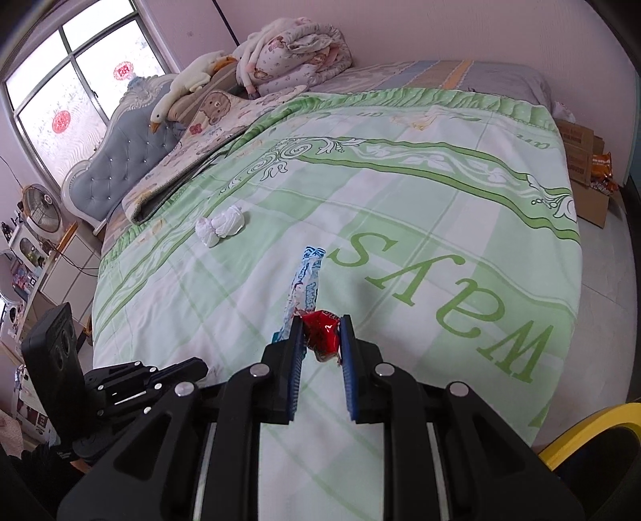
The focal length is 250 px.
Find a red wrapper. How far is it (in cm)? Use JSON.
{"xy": [321, 324], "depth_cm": 12.3}
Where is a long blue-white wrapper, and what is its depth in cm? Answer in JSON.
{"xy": [301, 301], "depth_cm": 13.7}
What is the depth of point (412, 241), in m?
0.221
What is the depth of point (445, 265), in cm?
19.5
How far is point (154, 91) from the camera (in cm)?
127.6
